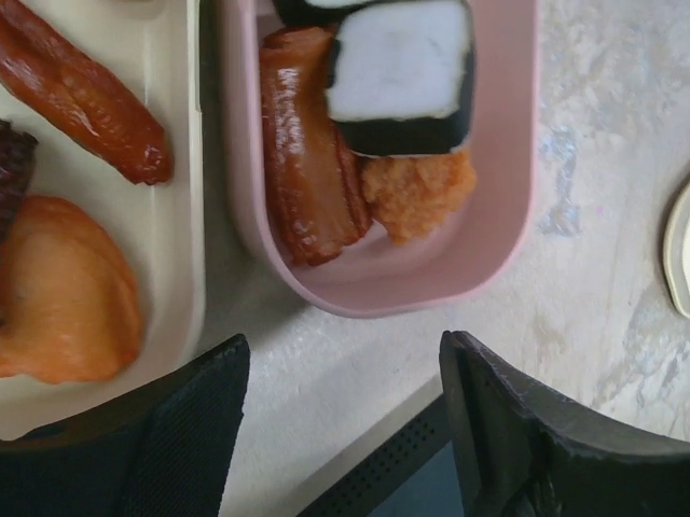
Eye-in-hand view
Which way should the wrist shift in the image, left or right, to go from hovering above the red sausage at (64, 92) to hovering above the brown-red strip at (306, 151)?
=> Right.
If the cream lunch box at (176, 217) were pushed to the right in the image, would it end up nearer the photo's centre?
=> Yes.
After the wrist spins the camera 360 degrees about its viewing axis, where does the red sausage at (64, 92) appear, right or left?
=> Left.
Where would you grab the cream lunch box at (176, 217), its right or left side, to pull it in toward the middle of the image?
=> Right.
